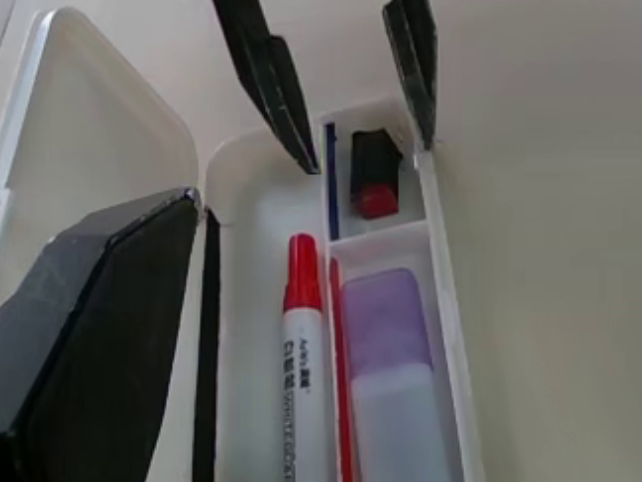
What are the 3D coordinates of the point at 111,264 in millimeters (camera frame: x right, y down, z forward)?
(-20, 2, 79)

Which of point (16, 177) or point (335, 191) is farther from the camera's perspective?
point (335, 191)

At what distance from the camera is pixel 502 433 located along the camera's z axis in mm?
234

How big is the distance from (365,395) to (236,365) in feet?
0.176

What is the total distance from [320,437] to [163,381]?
6.34 inches

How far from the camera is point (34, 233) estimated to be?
21.4 centimetres

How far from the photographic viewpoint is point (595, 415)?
0.738ft

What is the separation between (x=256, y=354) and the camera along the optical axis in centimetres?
27.6

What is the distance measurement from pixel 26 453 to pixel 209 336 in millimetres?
219

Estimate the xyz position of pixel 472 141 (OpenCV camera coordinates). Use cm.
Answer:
(5.7, -3.7, 29.1)

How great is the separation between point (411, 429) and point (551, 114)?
0.128 metres

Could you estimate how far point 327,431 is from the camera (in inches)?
9.84

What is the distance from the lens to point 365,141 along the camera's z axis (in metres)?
0.294

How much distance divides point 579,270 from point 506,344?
3.4cm

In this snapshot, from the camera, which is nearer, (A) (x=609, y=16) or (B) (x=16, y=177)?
(B) (x=16, y=177)

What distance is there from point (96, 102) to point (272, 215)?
7.8 cm

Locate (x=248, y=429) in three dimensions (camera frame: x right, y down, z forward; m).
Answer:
(-0.023, 0.061, 0.263)

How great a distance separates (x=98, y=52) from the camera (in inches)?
10.29

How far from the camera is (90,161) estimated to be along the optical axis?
250 mm

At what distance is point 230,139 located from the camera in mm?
330
